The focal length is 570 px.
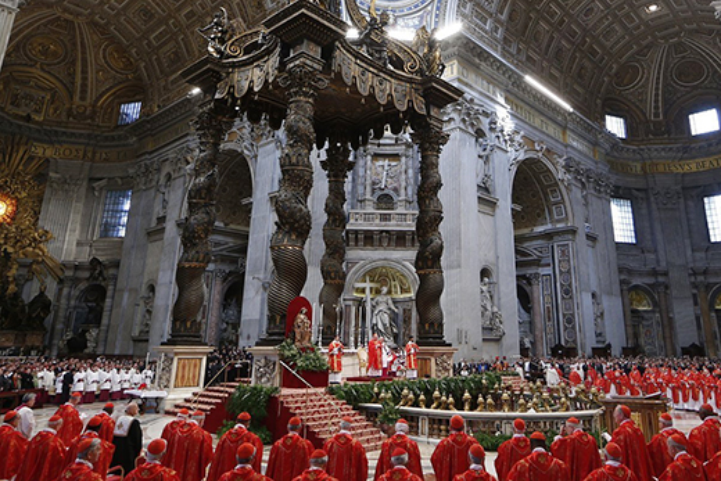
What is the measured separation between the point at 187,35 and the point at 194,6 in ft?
4.22

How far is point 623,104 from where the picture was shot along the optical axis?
26512 millimetres

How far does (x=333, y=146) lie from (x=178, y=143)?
1391cm

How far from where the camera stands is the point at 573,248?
71.3 feet

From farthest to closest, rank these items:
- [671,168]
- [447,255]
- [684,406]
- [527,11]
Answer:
[671,168] > [527,11] > [447,255] > [684,406]

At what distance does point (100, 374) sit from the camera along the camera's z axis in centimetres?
1425

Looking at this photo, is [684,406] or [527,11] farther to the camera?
[527,11]

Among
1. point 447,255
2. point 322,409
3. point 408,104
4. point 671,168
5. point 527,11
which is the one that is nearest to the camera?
point 322,409

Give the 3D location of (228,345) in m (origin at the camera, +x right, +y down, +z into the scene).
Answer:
(-4.56, 3.58, 21.66)

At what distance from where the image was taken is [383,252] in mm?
17949

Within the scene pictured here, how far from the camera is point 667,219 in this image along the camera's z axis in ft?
83.0

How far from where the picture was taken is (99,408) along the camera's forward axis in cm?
1235

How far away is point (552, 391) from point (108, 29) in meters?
23.4

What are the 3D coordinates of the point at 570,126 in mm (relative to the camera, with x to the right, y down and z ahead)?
(9292, -5041, 23502)

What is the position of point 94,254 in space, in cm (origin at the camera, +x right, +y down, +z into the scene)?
(-1097, 34, 2558)

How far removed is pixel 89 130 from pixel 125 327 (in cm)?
940

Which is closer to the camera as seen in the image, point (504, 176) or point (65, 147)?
point (504, 176)

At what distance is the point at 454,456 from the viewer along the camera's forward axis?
4.74 metres

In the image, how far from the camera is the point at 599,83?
25564mm

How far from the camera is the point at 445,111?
18.3 metres

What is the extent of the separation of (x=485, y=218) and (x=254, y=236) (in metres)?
7.58

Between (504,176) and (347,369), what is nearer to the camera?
(347,369)

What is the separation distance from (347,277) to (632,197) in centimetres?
1609
